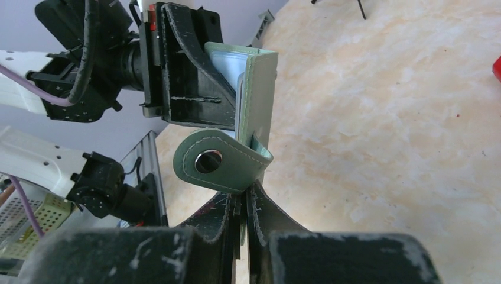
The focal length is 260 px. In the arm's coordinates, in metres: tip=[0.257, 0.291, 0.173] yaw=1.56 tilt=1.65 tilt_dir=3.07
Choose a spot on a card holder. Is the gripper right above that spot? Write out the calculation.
Card holder: at (223, 159)
Spot straight below the gripper: (344, 264)
Gap right in the picture ~ 0.020 m, ignoring height (the point only appears left of the landing spot because of the viewpoint)
Gap up in the picture ~ -0.026 m, ignoring height (the point only appears above the landing spot because of the viewpoint)
Picture right, in the arm's axes = (cos(yaw), sin(yaw)) = (cos(1.56), sin(1.56)) = (0.011, 1.000)
Picture up, in the arm's axes = (-sin(yaw), cos(yaw)) = (-1.000, 0.011)
Move = gap right * picture right + gap up * picture up = 0.020 * (0.011, 1.000) + (-0.026) * (-1.000, 0.011) = (0.026, 0.020) m
Target = tip + move = (0.257, 0.291) + (0.026, 0.020) = (0.283, 0.311) m
Distance to move = sqrt(0.026**2 + 0.020**2) = 0.033 m
Lined up (within 0.02 m)? 0.033 >= 0.02, so no
